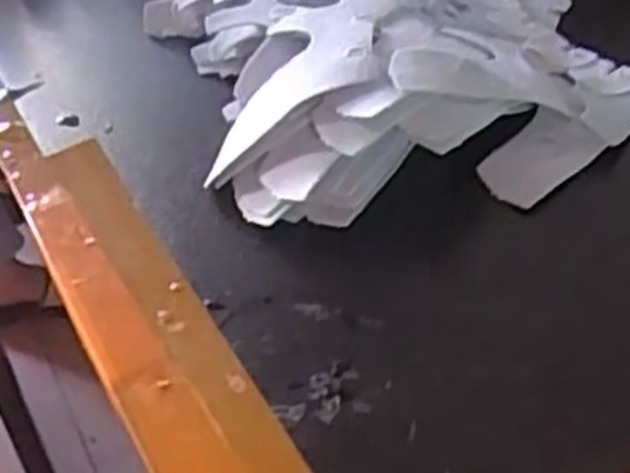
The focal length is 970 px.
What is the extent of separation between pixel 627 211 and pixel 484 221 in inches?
2.53

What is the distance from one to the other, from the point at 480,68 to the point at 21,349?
3.762 feet

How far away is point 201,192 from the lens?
453mm

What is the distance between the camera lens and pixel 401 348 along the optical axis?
1.185 ft

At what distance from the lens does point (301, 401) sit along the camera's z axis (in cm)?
34.3

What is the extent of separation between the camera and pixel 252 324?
38.0 centimetres

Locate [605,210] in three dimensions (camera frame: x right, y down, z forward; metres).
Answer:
(0.127, -0.011, 0.419)

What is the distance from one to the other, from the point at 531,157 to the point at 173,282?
17.0 cm

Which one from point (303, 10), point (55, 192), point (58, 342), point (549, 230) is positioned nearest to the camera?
point (549, 230)

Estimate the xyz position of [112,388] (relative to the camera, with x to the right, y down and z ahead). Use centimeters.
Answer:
(-7.3, 5.5, 35.7)

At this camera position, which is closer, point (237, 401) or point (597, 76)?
point (237, 401)

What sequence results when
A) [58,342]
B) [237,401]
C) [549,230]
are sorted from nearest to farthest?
[237,401], [549,230], [58,342]

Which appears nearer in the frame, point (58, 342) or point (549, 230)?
point (549, 230)

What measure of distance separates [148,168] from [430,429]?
8.61 inches

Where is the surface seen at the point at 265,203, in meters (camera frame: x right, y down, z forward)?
(-0.022, -0.015, 0.428)

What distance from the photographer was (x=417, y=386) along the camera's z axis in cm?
34.4

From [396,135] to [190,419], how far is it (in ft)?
0.505

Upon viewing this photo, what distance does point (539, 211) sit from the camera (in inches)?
16.42

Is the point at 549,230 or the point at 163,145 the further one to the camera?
the point at 163,145

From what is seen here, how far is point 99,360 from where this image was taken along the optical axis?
14.66 inches

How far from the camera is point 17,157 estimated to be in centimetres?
50.3

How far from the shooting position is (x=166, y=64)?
0.573 m

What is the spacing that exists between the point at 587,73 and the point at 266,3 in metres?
0.177
